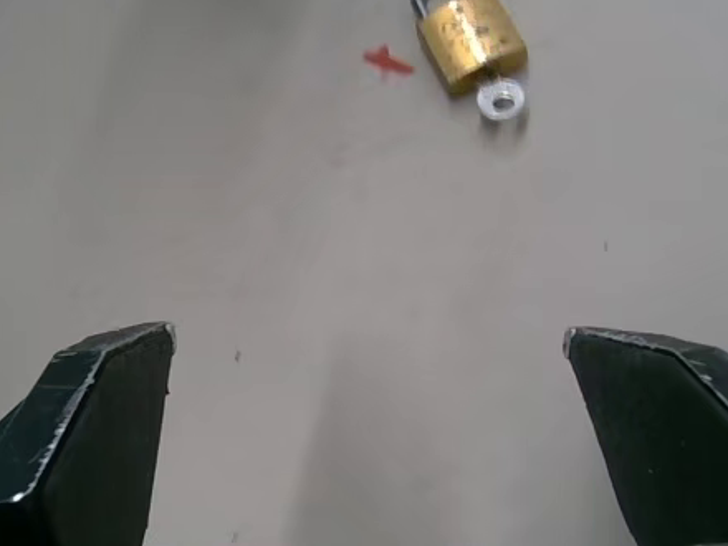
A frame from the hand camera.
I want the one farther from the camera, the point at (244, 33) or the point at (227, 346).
The point at (244, 33)
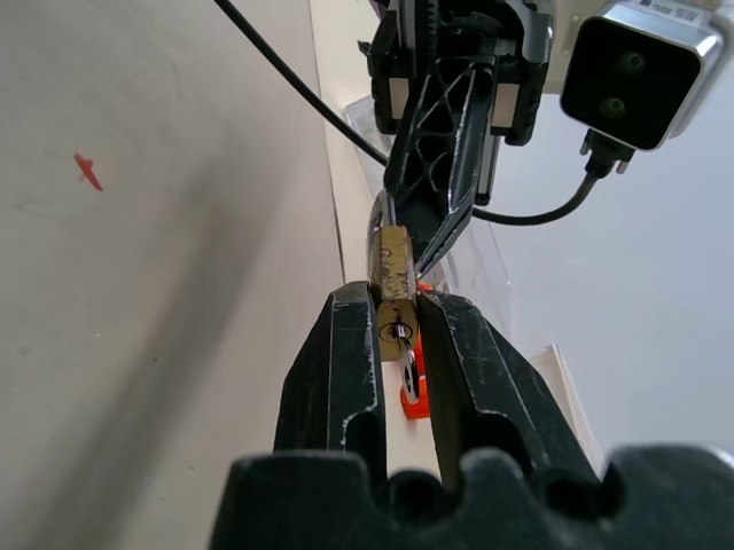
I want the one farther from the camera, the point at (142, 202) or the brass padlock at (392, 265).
The point at (142, 202)
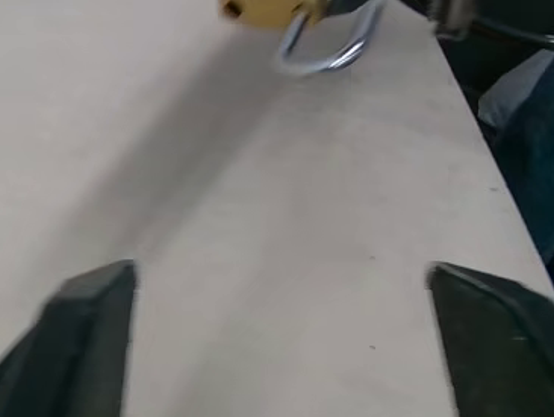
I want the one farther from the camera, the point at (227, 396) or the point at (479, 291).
The point at (227, 396)
